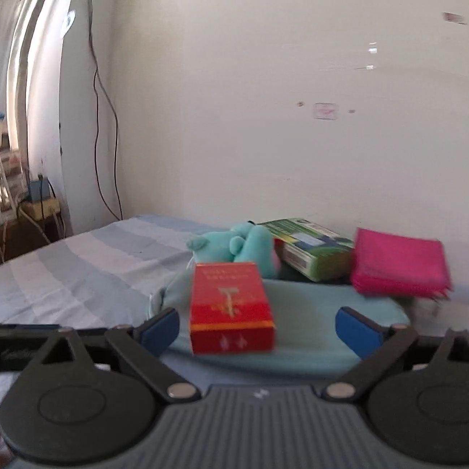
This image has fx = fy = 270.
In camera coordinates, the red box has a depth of 18 cm.
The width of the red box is 6 cm.
